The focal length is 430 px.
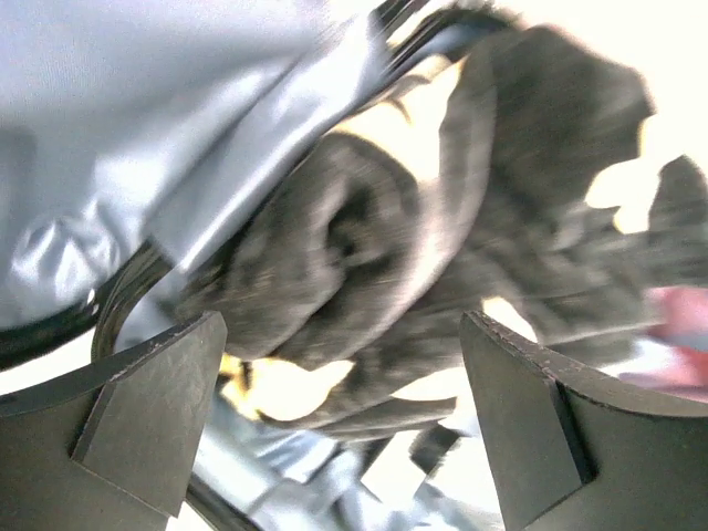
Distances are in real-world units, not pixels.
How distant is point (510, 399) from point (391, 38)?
277mm

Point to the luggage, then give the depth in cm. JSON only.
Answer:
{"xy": [165, 111], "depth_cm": 24.6}

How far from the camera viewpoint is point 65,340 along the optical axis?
257 millimetres

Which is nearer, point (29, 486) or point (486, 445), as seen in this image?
point (29, 486)

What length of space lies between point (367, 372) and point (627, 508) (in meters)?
0.23

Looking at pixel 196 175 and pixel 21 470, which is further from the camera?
pixel 196 175

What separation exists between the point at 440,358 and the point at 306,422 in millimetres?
98

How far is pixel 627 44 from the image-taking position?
0.42 metres

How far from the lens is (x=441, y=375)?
0.971ft

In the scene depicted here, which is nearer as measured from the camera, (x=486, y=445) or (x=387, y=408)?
(x=486, y=445)

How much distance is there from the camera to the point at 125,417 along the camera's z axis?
0.285 feet

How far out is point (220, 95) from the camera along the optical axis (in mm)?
259

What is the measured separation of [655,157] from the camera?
32.3 cm

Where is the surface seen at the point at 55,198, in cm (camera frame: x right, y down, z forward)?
(-16.8, -4.1, 24.0)

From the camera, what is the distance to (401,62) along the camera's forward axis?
30.8 centimetres

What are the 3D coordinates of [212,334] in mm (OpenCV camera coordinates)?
(-46, 20, 139)

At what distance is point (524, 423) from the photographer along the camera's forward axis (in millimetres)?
94

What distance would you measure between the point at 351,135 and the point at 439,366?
0.530ft
